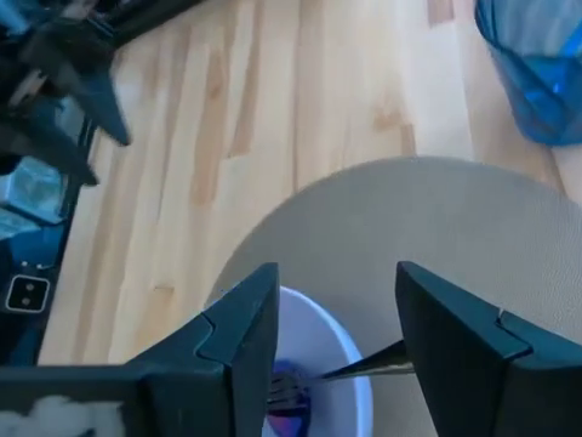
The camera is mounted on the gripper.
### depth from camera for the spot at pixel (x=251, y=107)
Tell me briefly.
Depth: 45.2 cm.

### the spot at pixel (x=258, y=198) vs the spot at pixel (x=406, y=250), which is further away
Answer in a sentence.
The spot at pixel (x=258, y=198) is more distant.

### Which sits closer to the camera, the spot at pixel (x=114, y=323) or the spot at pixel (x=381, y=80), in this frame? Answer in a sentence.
The nearer one is the spot at pixel (x=381, y=80).

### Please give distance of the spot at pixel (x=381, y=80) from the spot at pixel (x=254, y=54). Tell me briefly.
approx 18.6 cm

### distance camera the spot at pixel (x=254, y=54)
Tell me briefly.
About 48.1 cm.

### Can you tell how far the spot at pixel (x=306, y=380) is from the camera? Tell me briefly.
Approximately 27.7 cm.

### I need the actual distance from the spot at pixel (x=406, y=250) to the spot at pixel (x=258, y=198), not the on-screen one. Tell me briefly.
Roughly 16.4 cm in a straight line.

